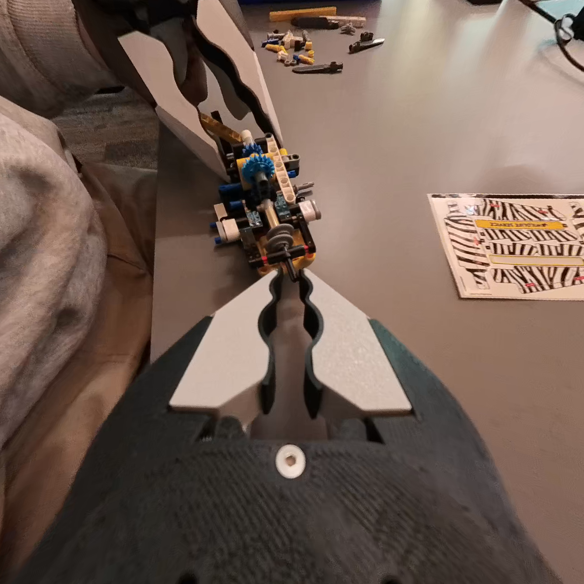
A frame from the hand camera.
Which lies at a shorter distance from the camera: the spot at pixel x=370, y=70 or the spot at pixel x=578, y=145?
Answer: The spot at pixel x=578, y=145
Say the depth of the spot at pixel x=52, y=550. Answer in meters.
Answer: 0.042 m
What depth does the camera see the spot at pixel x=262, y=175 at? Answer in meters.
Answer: 0.152 m
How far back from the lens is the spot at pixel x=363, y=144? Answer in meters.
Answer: 0.253 m
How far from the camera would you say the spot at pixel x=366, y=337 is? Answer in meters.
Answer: 0.086 m
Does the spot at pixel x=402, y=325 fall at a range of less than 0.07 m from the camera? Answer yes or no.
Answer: No
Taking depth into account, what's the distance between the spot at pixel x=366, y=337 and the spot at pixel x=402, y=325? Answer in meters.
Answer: 0.100 m
